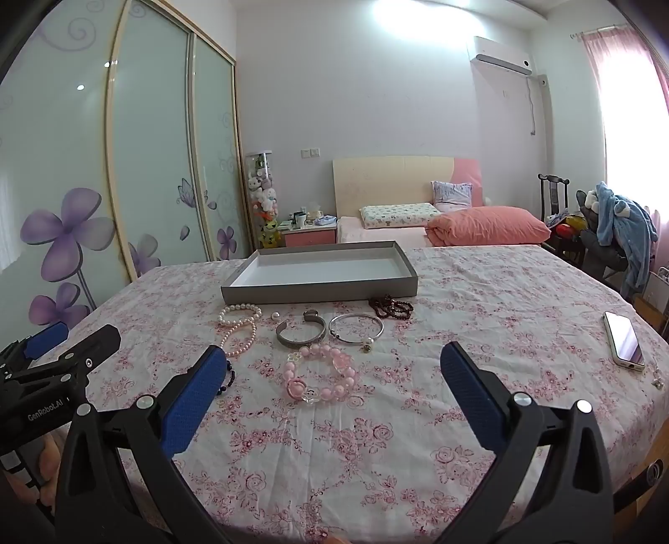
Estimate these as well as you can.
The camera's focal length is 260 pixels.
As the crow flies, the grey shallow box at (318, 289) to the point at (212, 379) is 311 mm.
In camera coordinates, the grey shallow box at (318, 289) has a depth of 398 mm.
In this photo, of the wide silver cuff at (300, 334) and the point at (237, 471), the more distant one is the wide silver cuff at (300, 334).
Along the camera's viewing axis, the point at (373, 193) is 2308 mm out.
